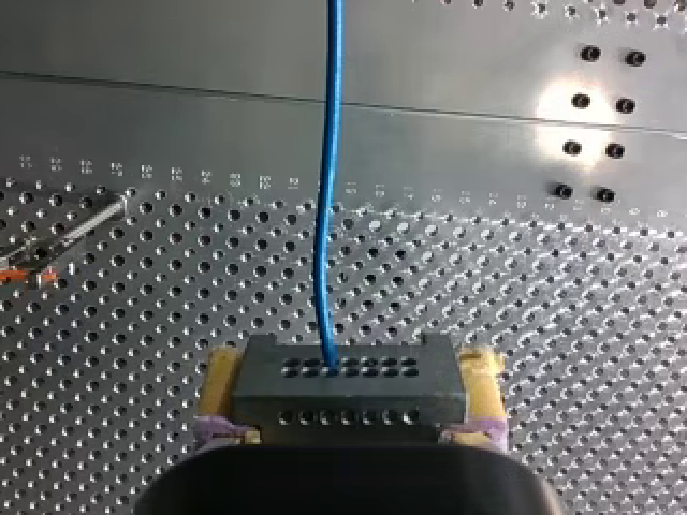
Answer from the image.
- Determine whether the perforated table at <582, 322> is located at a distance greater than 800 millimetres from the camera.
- No.
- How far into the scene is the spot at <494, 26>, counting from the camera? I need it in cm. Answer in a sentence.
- From the viewpoint of this photo, the spot at <494, 26> is 42.0 centimetres away.
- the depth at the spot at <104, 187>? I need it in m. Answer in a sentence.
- The depth of the spot at <104, 187> is 0.449 metres.
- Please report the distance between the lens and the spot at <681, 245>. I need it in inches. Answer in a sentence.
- From the lens, the spot at <681, 245> is about 18.3 inches away.
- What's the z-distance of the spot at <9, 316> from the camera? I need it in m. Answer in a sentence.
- The distance between the lens and the spot at <9, 316> is 0.468 metres.
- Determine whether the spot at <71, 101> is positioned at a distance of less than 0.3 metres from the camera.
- No.
